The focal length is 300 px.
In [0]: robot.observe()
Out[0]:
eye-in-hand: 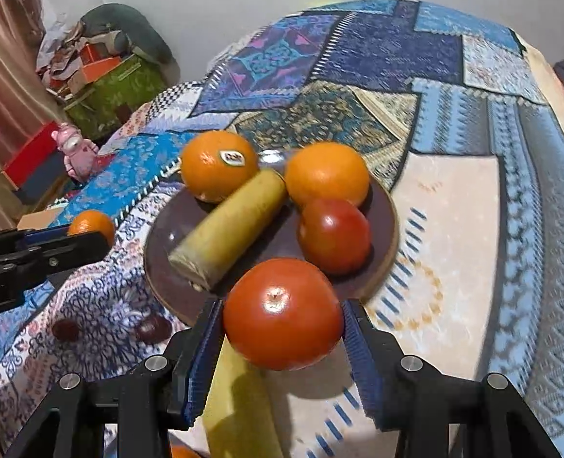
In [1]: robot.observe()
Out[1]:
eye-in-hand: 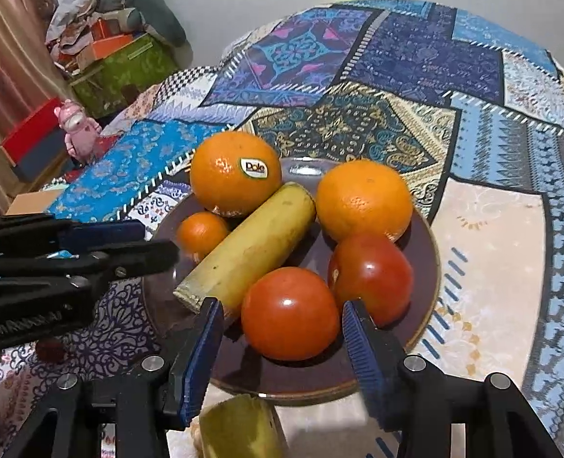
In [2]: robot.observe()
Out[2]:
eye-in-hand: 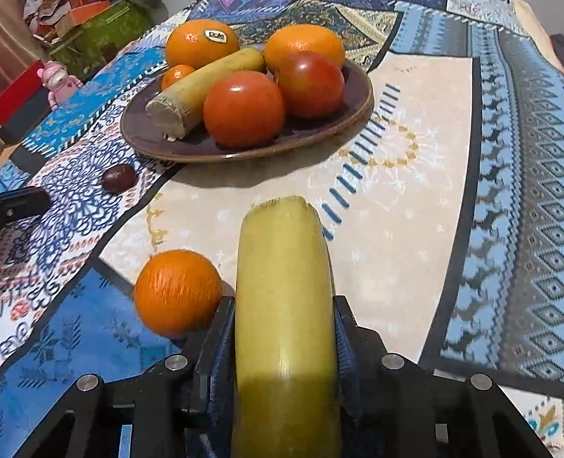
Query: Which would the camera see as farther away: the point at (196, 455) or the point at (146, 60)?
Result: The point at (146, 60).
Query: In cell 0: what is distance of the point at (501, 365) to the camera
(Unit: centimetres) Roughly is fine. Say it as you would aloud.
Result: Twelve centimetres.
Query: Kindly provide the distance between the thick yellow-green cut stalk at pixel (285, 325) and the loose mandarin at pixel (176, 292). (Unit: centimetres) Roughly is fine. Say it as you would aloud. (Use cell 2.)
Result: Four centimetres.
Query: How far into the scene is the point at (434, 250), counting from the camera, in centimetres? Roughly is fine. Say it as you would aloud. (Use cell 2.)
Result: Thirteen centimetres.
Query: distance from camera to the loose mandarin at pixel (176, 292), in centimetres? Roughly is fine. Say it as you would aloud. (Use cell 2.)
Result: Ten centimetres.
